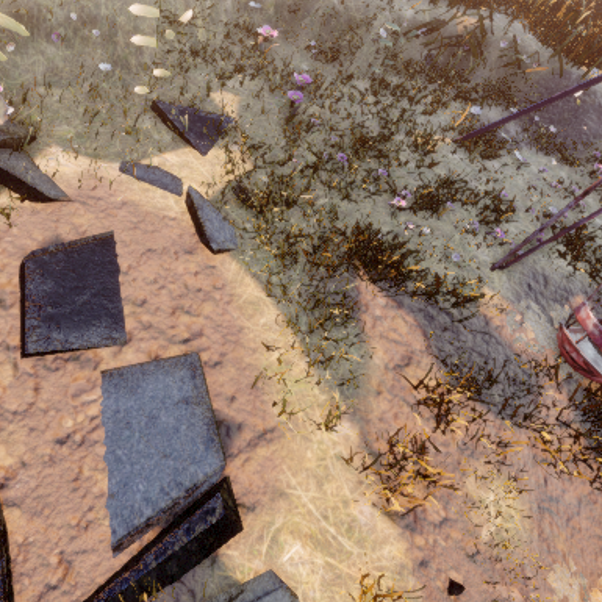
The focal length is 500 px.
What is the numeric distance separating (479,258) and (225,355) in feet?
16.4

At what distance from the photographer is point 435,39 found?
39.8ft

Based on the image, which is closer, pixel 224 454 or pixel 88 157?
pixel 224 454

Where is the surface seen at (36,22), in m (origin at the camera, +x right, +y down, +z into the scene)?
(-4.54, -4.78, 7.62)

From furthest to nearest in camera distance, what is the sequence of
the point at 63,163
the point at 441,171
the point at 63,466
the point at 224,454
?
the point at 441,171
the point at 63,163
the point at 224,454
the point at 63,466

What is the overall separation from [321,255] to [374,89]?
575cm

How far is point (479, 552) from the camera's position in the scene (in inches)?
229

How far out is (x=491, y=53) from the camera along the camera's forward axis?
13.3 m

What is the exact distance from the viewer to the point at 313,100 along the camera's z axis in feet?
32.8

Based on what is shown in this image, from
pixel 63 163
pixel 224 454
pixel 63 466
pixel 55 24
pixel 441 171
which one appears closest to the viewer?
pixel 63 466

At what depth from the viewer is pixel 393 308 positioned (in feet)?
24.5

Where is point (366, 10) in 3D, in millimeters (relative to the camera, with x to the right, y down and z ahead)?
(1655, -7293, 11793)

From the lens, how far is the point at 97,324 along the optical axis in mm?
5661

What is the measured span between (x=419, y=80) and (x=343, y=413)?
9788 millimetres

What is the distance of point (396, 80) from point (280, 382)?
866 centimetres

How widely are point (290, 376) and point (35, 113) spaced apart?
5747 mm

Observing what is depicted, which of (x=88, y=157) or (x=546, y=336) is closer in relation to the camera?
(x=88, y=157)

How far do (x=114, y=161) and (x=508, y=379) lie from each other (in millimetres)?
6481

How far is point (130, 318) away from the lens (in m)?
5.89

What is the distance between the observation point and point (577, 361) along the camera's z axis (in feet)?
24.3

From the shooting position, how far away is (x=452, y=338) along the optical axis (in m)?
7.52

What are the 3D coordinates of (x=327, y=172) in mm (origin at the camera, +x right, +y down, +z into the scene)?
(451, -2260, 8551)
